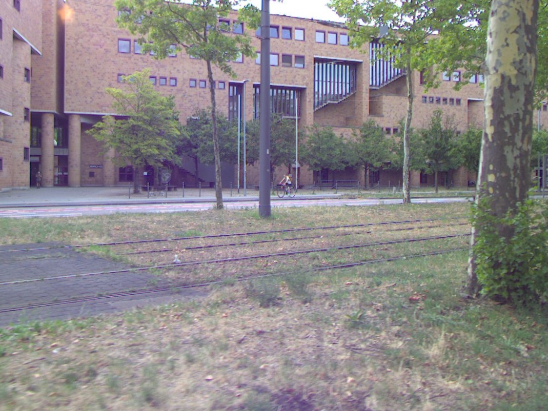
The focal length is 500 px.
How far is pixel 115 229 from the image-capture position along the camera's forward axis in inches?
468

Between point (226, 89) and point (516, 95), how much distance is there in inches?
2205

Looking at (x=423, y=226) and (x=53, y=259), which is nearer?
(x=53, y=259)

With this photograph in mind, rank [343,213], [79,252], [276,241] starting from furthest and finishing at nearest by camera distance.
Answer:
[343,213]
[276,241]
[79,252]

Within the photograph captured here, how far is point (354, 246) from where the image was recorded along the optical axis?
10.3 metres

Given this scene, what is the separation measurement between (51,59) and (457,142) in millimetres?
40679

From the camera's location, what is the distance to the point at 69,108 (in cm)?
5109

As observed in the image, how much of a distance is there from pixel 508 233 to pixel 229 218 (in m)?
10.5

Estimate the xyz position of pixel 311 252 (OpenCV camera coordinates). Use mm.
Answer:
(648, 813, 9472)

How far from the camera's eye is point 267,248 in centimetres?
1000

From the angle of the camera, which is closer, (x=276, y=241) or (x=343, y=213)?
(x=276, y=241)

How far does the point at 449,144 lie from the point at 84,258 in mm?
46774

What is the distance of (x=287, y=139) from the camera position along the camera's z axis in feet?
160

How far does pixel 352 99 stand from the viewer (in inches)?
2735

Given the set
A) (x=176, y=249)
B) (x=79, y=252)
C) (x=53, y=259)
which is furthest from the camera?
(x=176, y=249)

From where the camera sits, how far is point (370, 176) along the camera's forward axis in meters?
63.6

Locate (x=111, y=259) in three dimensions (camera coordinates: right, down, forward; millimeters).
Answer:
(-2656, 851, 8016)

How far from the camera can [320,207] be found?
18.6m

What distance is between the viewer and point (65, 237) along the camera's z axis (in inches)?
418

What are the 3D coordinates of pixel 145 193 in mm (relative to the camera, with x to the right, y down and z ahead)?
(-8512, -720, 32694)

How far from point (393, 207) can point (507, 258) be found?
14995mm

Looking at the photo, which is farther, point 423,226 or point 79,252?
point 423,226

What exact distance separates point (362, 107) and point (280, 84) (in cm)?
1117
